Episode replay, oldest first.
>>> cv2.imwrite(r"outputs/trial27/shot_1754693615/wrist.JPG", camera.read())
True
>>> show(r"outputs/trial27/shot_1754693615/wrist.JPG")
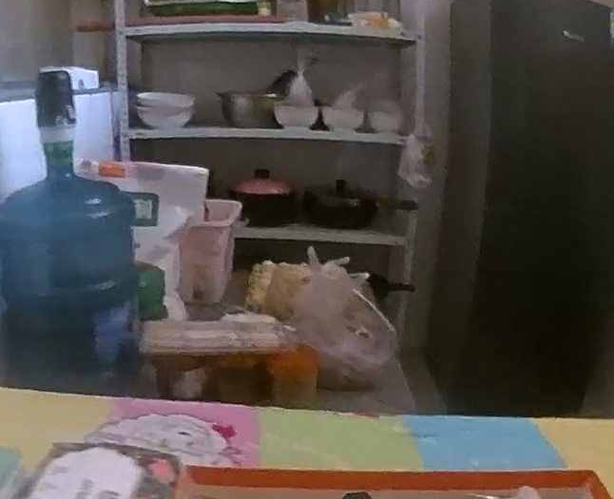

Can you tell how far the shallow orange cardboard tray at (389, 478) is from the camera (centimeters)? 36 cm
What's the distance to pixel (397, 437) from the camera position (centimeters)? 46 cm
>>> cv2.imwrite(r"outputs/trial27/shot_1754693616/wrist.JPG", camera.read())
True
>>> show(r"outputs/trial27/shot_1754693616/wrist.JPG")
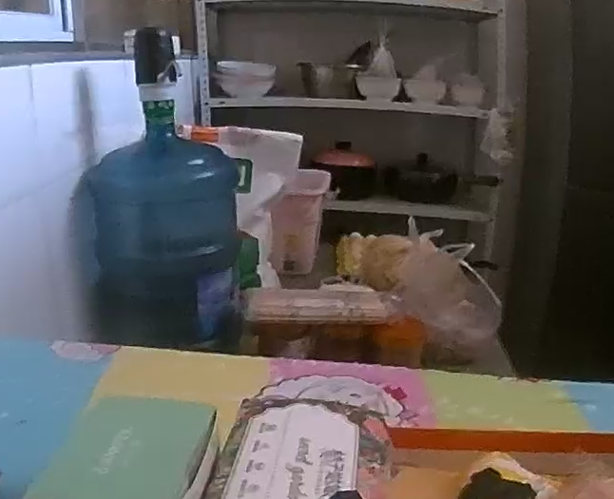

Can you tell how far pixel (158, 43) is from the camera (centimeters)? 92 cm
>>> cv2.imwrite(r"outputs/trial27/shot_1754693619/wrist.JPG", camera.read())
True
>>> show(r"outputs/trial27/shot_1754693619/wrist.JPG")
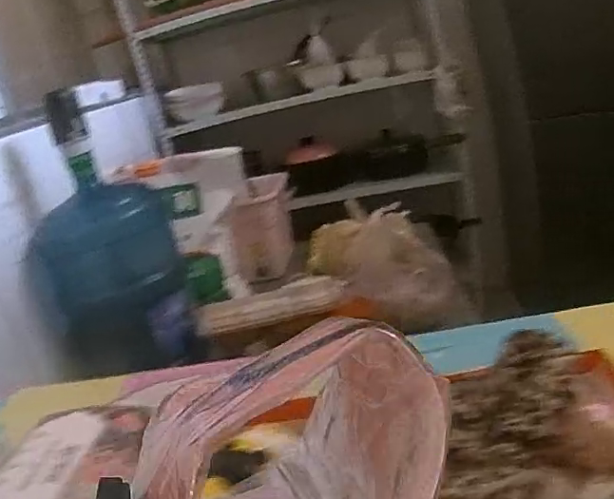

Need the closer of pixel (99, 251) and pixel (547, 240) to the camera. pixel (99, 251)
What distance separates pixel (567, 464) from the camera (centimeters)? 26 cm
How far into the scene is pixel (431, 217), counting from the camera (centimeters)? 208 cm
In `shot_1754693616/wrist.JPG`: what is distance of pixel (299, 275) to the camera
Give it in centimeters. 149 cm
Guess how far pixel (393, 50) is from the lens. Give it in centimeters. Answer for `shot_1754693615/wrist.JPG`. 217 cm
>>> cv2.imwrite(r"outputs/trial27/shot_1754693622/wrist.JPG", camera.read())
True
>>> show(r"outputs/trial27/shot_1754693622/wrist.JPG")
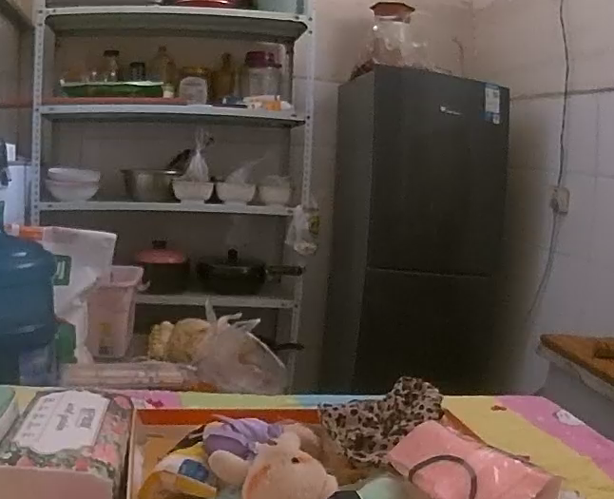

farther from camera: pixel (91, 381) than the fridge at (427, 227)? no
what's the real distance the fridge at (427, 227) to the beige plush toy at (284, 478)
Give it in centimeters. 183 cm
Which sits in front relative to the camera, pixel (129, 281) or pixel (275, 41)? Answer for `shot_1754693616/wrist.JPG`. pixel (129, 281)
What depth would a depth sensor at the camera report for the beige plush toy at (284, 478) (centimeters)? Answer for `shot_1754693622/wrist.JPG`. 34 cm
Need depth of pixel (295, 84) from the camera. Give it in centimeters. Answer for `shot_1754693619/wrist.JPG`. 198 cm
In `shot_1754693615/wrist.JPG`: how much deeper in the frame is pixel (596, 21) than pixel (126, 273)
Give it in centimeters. 61 cm
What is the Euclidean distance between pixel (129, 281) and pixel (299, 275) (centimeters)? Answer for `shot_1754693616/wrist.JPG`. 58 cm
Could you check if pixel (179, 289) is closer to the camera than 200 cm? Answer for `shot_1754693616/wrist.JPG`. yes
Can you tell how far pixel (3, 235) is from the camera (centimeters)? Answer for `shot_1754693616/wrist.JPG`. 70 cm
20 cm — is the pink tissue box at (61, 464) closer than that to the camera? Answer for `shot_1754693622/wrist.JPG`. no
